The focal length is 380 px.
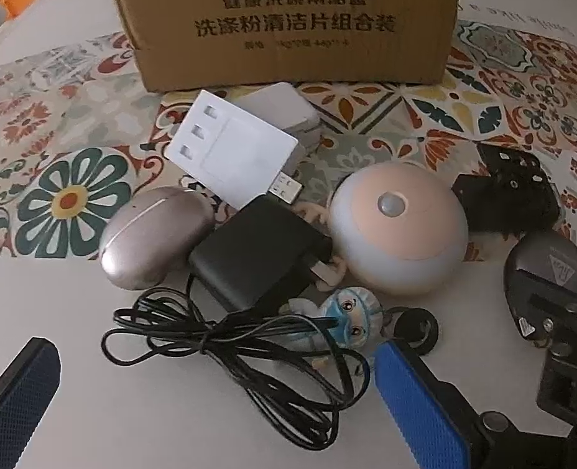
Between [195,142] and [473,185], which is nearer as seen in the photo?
[473,185]

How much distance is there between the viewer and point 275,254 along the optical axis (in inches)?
6.50

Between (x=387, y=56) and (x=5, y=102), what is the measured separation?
36.8cm

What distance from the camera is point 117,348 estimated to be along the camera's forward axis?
17.0 centimetres

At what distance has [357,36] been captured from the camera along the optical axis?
0.23 metres

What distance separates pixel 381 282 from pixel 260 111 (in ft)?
0.39

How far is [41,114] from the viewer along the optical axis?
0.28 meters

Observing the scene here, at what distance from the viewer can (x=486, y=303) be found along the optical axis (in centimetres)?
17.8

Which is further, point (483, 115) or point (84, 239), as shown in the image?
point (483, 115)

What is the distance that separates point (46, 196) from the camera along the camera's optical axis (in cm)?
22.5

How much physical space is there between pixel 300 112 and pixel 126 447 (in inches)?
7.79

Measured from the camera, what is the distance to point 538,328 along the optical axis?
0.15 metres

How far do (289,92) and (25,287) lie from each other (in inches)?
7.86

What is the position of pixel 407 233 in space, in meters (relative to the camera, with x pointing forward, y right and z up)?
(0.164, 0.053, 0.000)

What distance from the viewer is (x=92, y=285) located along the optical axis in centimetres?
18.8

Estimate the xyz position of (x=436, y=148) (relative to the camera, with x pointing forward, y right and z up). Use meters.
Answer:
(0.236, 0.100, 0.056)

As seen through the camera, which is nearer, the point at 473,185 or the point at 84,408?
the point at 84,408

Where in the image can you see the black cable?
[222,350]
